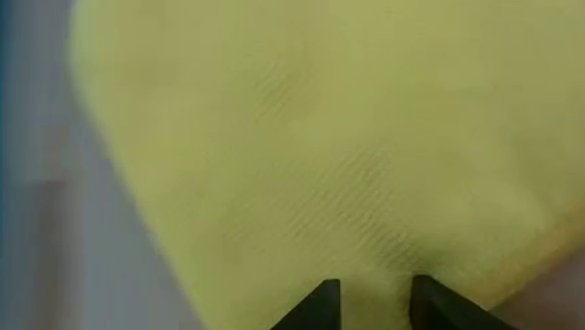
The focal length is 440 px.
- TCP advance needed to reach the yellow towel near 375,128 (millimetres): 19
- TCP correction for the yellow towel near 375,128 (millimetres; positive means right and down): 1, -39
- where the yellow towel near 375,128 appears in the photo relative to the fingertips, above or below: above
